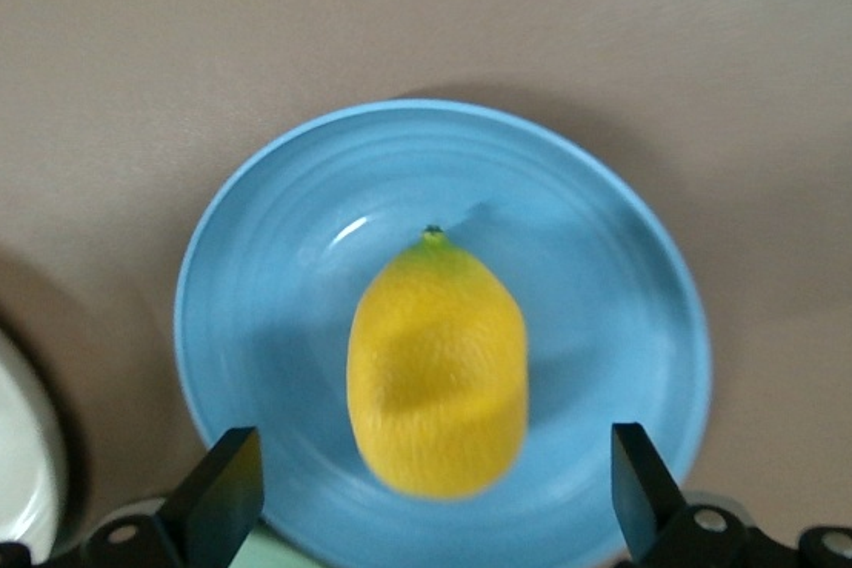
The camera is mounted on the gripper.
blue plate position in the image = column 597, row 245
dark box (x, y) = not found
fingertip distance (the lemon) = 0.7 inches
